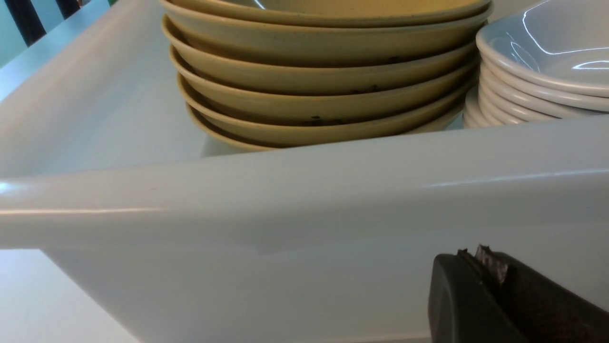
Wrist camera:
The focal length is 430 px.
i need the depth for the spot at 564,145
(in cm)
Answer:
12.7cm.
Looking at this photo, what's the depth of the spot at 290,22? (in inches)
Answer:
8.0in.
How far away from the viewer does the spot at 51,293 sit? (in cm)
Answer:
30.2cm.
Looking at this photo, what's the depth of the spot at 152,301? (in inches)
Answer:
7.7in.
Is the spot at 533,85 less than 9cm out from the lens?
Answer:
No.
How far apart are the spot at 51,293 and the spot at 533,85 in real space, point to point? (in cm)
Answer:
32.4cm.
